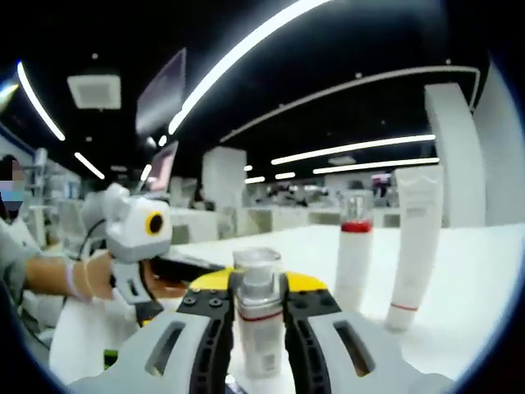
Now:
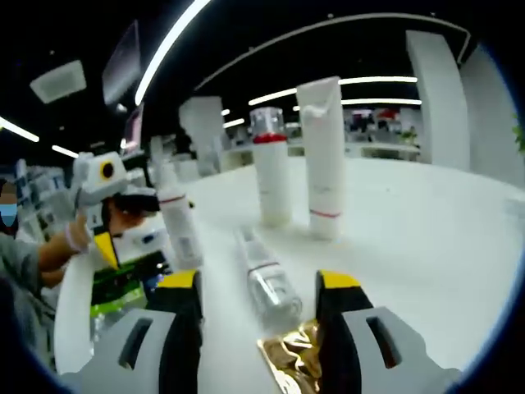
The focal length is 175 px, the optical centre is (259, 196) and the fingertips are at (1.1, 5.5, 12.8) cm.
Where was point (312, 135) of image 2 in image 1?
[412, 227]
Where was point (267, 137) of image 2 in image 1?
[360, 226]
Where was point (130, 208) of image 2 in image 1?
[167, 275]
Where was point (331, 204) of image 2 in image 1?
[417, 298]
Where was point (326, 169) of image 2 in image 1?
[418, 262]
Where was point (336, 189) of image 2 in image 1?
[423, 282]
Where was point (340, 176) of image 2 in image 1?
[430, 271]
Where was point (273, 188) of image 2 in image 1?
[356, 283]
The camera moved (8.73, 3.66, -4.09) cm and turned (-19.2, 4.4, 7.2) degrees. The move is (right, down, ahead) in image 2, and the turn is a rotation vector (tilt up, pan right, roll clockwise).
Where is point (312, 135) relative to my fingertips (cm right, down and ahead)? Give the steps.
Same point in image 1: (412, 227)
Lens distortion: too large to triangulate
Depth ≈ 17.3 cm
Right of the camera ≈ 5.7 cm
Down from the camera ≈ -6.5 cm
Offset = (right, down, depth) − fingertips = (5.7, -6.5, 17.3) − (1.1, 5.5, 12.8) = (4.6, -12.0, 4.5) cm
Between the fingers? no
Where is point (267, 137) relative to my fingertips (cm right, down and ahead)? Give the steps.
Same point in image 1: (360, 226)
Lens distortion: too large to triangulate
Depth ≈ 21.4 cm
Right of the camera ≈ 1.1 cm
Down from the camera ≈ -7.6 cm
Offset = (right, down, depth) − fingertips = (1.1, -7.6, 21.4) − (1.1, 5.5, 12.8) = (0.0, -13.1, 8.6) cm
Between the fingers? no
